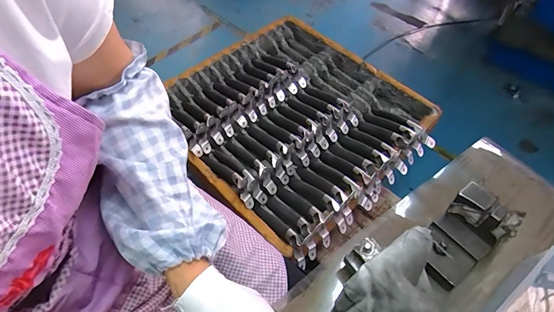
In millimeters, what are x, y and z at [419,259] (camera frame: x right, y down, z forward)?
(143, 103, 359)

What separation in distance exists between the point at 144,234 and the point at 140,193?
0.046 meters

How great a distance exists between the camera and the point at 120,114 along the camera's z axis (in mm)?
354

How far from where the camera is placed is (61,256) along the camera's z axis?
319mm

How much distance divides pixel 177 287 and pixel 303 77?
2.381 ft

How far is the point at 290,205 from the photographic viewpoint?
0.745 metres

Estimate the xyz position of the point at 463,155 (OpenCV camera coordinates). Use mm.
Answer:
(278, -1, 531)

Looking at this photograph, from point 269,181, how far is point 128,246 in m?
0.443

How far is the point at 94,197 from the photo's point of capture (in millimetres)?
398

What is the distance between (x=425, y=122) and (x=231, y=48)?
22.04 inches

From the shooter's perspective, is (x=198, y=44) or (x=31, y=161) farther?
(x=198, y=44)

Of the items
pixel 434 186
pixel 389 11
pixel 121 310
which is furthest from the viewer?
pixel 389 11

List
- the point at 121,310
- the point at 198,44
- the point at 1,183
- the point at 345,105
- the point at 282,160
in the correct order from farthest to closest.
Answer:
the point at 198,44
the point at 345,105
the point at 282,160
the point at 121,310
the point at 1,183

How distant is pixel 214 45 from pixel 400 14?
3.717 ft

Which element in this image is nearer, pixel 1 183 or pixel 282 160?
pixel 1 183

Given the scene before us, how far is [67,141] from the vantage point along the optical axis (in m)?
0.262

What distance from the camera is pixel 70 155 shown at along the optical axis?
0.266 meters

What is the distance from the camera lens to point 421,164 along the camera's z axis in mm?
824

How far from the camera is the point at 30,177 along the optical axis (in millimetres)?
243

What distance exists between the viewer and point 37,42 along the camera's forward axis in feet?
0.765

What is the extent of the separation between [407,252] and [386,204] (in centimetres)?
60.2

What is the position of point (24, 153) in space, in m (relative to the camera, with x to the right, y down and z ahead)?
(-0.167, -0.002, 0.235)

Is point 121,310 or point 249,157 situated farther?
point 249,157
